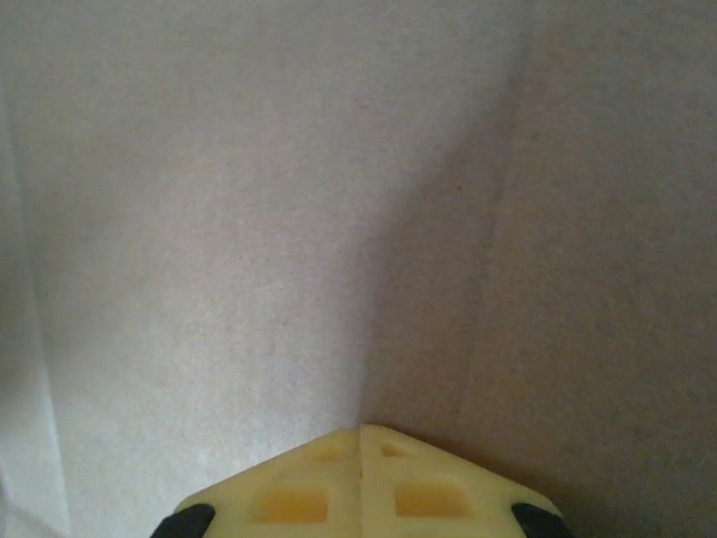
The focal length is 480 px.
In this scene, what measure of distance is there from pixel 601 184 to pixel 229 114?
0.074m

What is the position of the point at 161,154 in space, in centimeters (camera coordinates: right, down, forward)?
(-4.9, -2.8, 11.8)

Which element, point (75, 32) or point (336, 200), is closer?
point (336, 200)

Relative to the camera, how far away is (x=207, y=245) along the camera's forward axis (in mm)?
114

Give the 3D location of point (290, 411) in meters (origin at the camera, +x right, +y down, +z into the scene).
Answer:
(-0.016, 0.032, 0.108)

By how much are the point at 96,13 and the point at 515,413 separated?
0.451 ft

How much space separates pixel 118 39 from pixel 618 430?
0.137 meters

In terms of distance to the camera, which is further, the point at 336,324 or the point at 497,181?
the point at 336,324

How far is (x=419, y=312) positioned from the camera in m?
0.083

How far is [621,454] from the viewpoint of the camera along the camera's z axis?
6.8cm

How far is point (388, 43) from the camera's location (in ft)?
0.255

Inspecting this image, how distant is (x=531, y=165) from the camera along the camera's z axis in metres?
0.068

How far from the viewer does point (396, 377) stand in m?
0.089

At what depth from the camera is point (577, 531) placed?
0.075 m

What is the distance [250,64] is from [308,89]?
16mm

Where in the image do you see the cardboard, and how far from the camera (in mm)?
(268, 200), 100 mm

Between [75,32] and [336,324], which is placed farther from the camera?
[75,32]

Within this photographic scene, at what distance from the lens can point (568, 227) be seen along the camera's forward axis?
67mm
